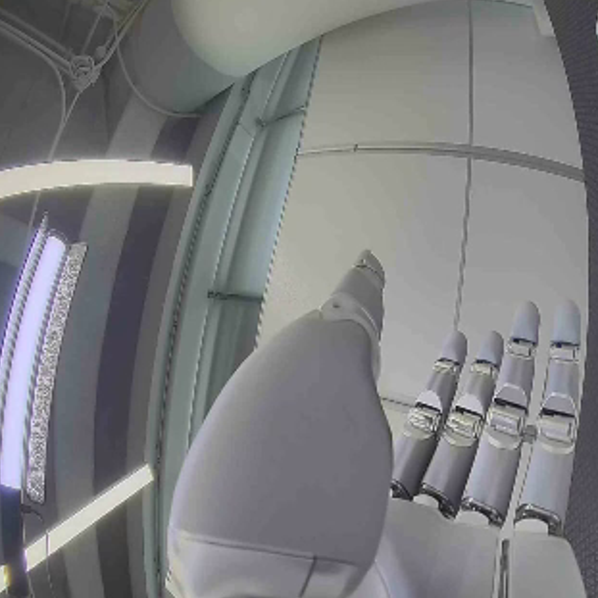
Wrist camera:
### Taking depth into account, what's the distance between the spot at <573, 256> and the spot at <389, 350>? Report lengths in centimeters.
About 75.6 cm.

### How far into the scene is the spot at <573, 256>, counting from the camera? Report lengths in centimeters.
About 56.6 cm.

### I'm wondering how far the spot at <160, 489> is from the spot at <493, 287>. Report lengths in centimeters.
About 233.6 cm.

